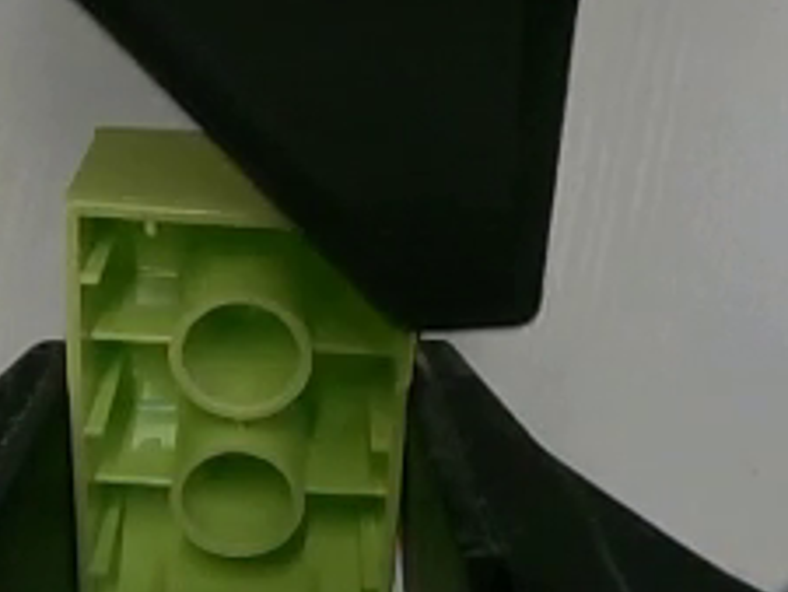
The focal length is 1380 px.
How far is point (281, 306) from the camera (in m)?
0.122
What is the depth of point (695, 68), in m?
0.337
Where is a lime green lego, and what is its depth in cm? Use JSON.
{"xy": [239, 383], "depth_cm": 12.7}
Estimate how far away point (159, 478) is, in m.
0.130
